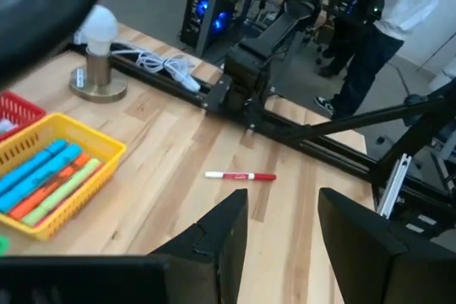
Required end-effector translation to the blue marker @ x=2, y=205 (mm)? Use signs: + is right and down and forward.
[-303, +104, +171]
